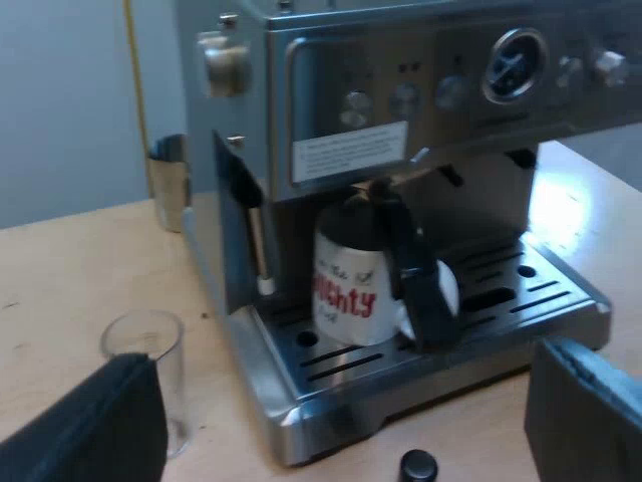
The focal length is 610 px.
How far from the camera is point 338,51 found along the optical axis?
0.985 feet

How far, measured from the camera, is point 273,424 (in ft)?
1.42

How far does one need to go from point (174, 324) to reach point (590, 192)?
1.956ft

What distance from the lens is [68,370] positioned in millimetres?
528

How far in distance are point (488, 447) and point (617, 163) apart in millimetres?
1240

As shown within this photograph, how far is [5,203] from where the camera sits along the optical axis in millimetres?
843

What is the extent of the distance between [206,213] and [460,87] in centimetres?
25.2

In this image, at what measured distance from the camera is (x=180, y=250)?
668 millimetres

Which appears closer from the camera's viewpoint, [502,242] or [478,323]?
[478,323]

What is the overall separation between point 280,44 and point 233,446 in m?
0.31

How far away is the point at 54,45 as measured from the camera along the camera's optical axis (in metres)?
0.76

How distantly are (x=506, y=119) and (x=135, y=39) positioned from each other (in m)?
0.59

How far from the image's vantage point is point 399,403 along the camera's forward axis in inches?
18.32

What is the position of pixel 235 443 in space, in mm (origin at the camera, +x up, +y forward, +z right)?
(-145, 473, -73)

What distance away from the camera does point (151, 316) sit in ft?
1.39

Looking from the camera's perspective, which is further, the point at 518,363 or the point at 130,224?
the point at 130,224

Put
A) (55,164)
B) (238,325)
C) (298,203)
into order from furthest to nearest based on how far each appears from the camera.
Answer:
(55,164) > (238,325) > (298,203)

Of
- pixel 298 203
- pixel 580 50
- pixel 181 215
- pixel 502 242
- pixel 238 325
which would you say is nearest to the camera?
pixel 580 50

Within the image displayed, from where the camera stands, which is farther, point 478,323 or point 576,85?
point 478,323

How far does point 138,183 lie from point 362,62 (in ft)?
2.23

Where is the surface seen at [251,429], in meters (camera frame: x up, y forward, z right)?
(-0.137, 0.483, -0.062)

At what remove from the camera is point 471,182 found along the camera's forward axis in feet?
1.80

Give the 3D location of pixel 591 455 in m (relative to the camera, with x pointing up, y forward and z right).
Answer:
(-0.031, 0.096, 0.041)
